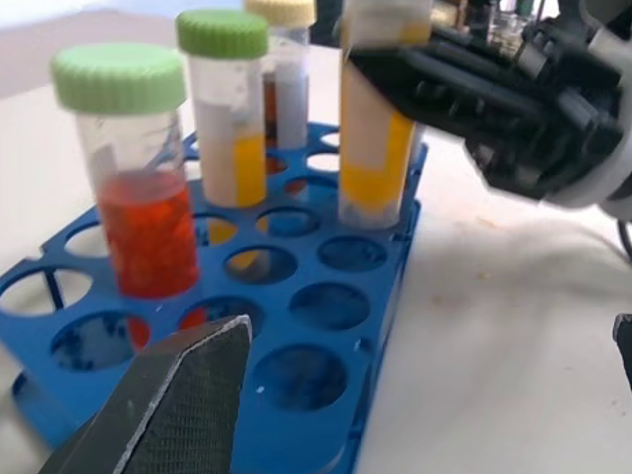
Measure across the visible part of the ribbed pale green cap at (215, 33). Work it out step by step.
Actual size ≈ 3.3 cm
Edges: (178, 33), (267, 33)
Size in pixels = 267 − 178 = 89 px
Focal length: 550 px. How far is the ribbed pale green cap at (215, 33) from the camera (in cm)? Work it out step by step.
Depth = focal length × actual size ÷ size in pixels = 550 × 3.3 ÷ 89 = 20.4 cm
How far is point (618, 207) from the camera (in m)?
0.251
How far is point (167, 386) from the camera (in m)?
0.069
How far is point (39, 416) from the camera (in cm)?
18.7
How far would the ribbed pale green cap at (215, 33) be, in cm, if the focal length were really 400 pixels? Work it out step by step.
Depth = focal length × actual size ÷ size in pixels = 400 × 3.3 ÷ 89 = 14.8 cm
